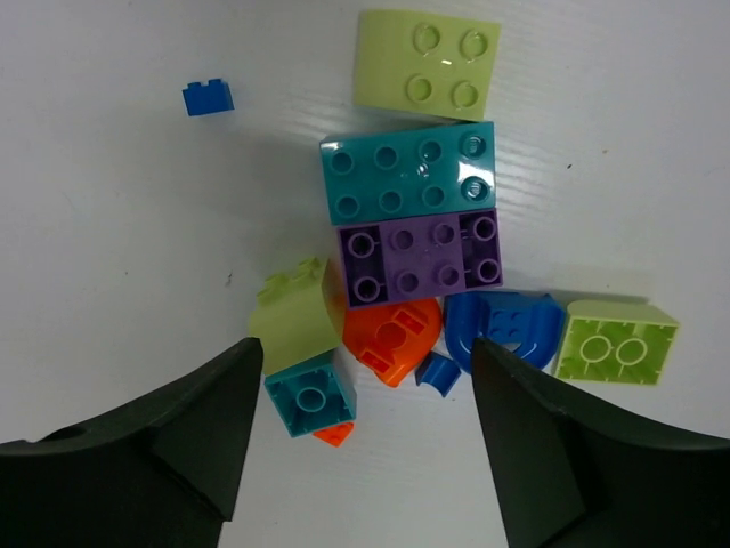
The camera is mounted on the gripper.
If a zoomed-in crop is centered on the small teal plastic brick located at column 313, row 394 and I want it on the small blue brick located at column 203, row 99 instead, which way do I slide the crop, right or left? Left.
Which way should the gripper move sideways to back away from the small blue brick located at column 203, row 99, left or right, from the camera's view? Right.
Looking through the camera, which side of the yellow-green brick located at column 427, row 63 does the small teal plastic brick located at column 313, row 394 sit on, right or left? Left.
